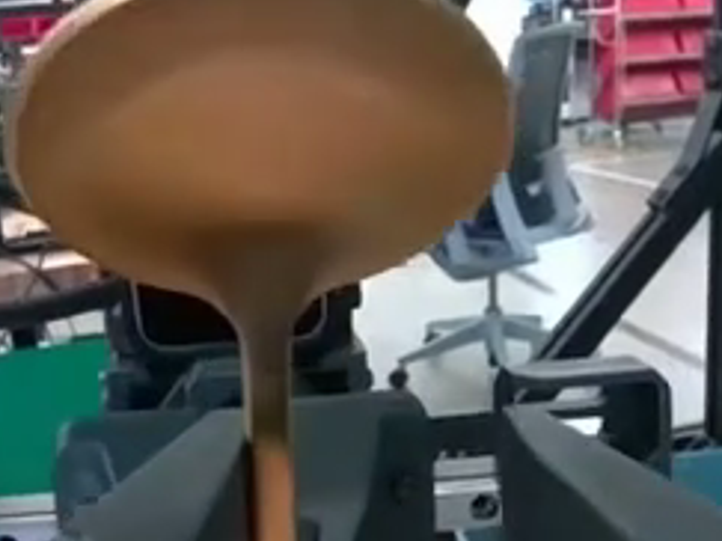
Check if point <607, 10> is closer to camera than point <22, 411>. (yes/no) -> No.
From where this photo was taken, how far away is point <459, 52>? -> 9.0 cm, roughly.
Report the point-to-point distance between point <459, 52> and point <340, 156>. -> Estimated: 1.5 cm.
Compute the depth of point <580, 352> in camera coordinates. -> 58.3 cm or so.
Could you figure out which of point <102, 465> and point <628, 120> is farther away? -> The farther one is point <628, 120>.
What's the camera depth reading for point <340, 156>? -> I'd estimate 9.3 cm.
